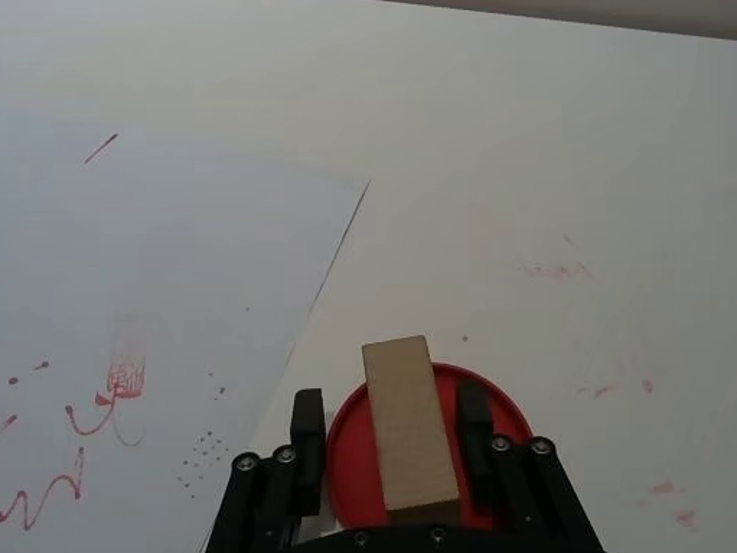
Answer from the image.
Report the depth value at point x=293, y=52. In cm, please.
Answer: 32 cm.
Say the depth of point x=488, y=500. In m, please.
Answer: 0.14 m.
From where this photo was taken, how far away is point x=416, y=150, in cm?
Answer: 27 cm.
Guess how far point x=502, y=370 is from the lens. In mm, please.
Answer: 196 mm.
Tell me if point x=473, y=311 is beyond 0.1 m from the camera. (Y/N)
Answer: Y.
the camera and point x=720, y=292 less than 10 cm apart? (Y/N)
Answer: N.
